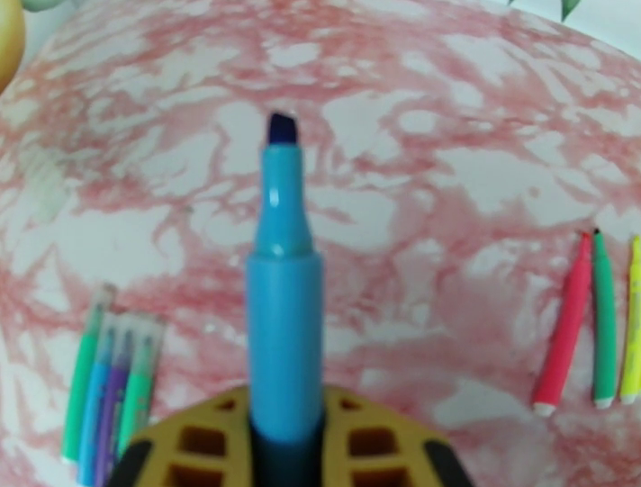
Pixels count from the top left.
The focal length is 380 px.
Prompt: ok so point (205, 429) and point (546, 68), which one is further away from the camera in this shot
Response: Point (546, 68)

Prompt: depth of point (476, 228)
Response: 22.8cm

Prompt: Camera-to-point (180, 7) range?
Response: 38.7cm

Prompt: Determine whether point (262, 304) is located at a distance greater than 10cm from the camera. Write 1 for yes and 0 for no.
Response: 0

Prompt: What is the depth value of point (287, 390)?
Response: 6.5cm

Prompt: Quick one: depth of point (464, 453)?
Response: 17.4cm

